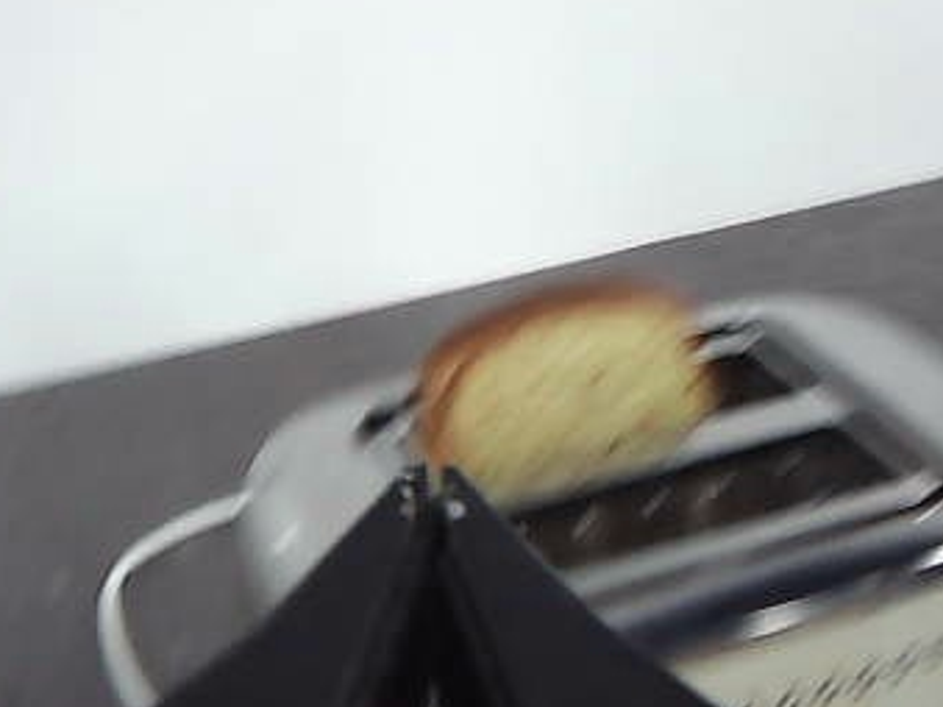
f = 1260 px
Based on the photo, the length of the bread at (571,385) is estimated at 101 mm.
The span of the bread at (571,385) from edge to edge is 63 mm.
Of the bread at (571,385) and the toaster at (838,560), nearest the camera position is the toaster.
